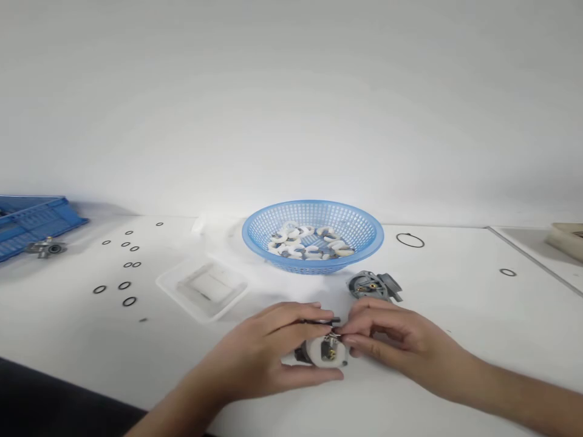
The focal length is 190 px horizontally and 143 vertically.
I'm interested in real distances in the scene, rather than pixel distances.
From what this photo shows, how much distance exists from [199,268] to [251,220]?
0.595 feet

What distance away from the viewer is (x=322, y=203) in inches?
20.58

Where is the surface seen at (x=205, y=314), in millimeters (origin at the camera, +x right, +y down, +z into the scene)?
(-142, 209, 301)

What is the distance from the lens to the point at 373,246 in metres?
0.347

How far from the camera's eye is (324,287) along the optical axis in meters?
0.372

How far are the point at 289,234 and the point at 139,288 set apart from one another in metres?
0.368

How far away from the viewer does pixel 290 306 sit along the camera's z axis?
23.7 cm

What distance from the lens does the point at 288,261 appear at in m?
0.331

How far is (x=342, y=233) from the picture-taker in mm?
506

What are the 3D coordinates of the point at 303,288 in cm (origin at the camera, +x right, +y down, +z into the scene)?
(2.1, 17.4, 36.9)

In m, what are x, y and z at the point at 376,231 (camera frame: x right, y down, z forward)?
(0.156, 0.032, 0.383)

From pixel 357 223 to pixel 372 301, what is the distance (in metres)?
0.234

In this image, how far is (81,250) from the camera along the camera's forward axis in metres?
0.491

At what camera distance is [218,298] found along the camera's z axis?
34.4 centimetres

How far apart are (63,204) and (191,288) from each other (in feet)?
2.200

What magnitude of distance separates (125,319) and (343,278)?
408 mm

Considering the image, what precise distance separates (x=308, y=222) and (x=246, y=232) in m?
0.205

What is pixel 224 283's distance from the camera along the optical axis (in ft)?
1.229
